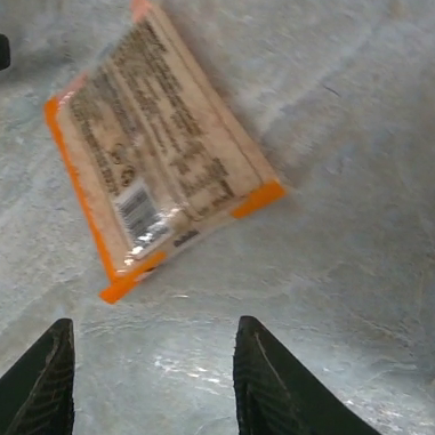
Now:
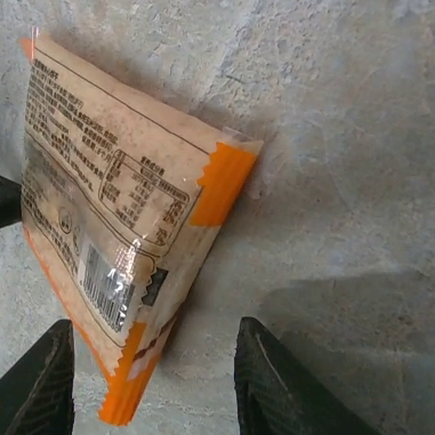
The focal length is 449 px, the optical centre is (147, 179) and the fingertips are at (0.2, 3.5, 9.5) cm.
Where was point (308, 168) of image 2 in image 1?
[379, 157]
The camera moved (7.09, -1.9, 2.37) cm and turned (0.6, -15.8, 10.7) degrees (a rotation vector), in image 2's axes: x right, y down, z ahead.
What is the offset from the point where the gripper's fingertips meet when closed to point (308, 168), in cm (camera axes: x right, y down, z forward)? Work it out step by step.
Match in image 1: (379, 157)
Lens distortion: small
Without the rotation = (379, 157) rotated by (-0.6, 15.8, -10.7) degrees = (556, 93)
Shift in x = 556 − 308 = 248 px
Pixels from centre = 556 − 147 = 409 px
Depth = (focal length × move right − pixels from centre × move ahead) / shift = (449 × 7.09 − 409 × 2.37) / 248 = (3183.41 − 969.33) / 248 = 2214.08 / 248 = 8.9 cm
Right of the camera = (x − centre x) × depth / focal length = (308 − 147) × 8.9 / 449 = 3.2 cm
Down from the camera = (y − centre y) × depth / focal length = (168 − 179) × 8.9 / 449 = -0.2 cm
Offset = (right, down, depth) − fingertips = (3.2, -0.2, 8.9) − (0.2, 3.5, 9.5) = (3.0, -3.7, -0.6) cm
If I closed now, would that point be between the fingertips? no
